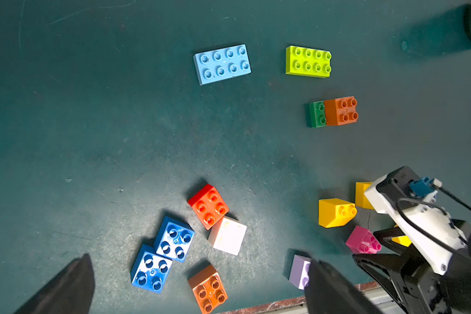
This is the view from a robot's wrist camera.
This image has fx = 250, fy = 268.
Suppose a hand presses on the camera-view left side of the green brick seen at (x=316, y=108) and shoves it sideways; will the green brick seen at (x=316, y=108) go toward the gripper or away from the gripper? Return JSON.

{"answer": "away from the gripper"}

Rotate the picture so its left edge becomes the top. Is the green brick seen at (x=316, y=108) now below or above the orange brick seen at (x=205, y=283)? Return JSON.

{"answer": "below"}

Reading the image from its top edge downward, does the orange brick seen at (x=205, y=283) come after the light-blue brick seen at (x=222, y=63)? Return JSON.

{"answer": "yes"}

